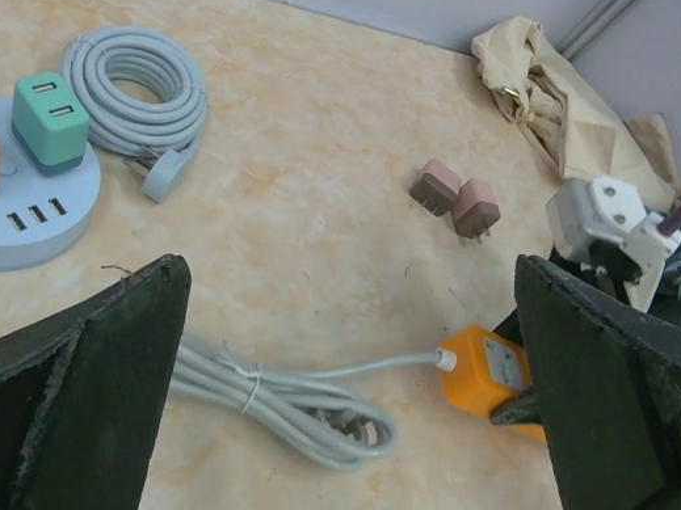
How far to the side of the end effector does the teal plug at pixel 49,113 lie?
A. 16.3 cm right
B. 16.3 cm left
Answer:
B.
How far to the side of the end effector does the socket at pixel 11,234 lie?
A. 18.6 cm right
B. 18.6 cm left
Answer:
B.
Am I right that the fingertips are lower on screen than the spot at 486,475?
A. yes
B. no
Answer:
B.
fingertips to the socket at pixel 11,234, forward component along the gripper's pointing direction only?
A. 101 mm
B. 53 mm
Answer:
A.
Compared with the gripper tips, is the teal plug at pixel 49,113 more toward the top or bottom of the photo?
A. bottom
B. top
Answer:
B.
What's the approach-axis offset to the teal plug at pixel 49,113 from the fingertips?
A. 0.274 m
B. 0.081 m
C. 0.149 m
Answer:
C.
